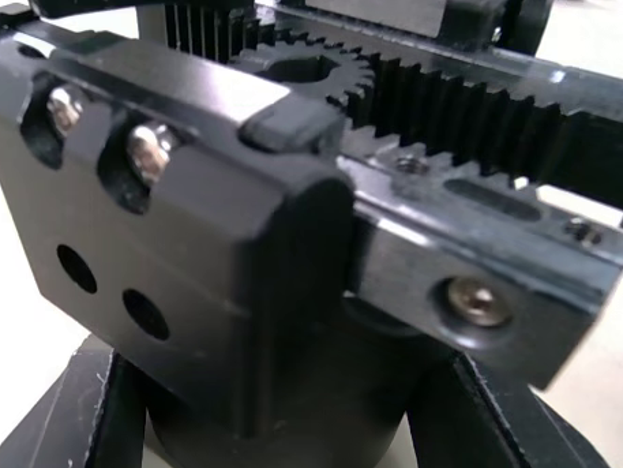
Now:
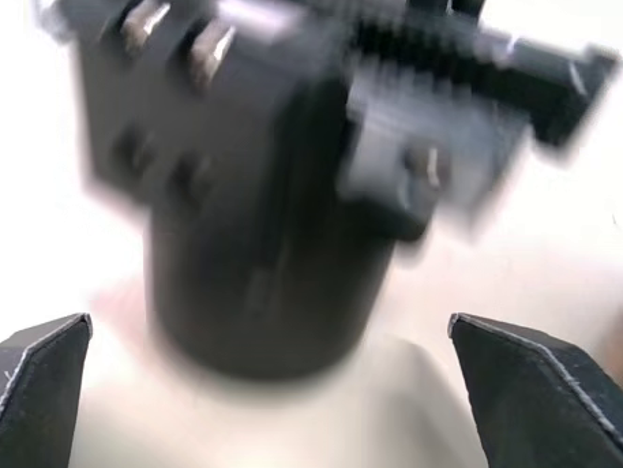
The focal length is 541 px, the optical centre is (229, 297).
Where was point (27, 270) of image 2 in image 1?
[27, 347]
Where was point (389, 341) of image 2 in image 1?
hidden
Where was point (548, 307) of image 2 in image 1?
[612, 410]
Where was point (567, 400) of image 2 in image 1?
on the gripper
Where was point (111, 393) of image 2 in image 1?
out of view
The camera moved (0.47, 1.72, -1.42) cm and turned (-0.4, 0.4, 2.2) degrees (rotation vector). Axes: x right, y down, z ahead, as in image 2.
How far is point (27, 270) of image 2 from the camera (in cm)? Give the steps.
Match in image 1: (27, 347)
Lens distortion: small
With the camera's turn undone = (27, 347) rotated by (0.4, -0.4, -2.2) degrees = (25, 351)
Parallax in y = 351 - 270 = 81 px
Pixels from centre = 351 - 297 = 54 px
Depth = (focal length * move down - pixels from centre * move ahead) / parallax = (541 * 1.72 - 54 * (-1.42)) / 81 = (930.52 - (-76.68)) / 81 = 1007.2 / 81 = 12.4 cm
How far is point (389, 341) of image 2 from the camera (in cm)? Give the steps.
Match in image 1: hidden, so can't triangulate
Depth by eye ~ 11.6 cm
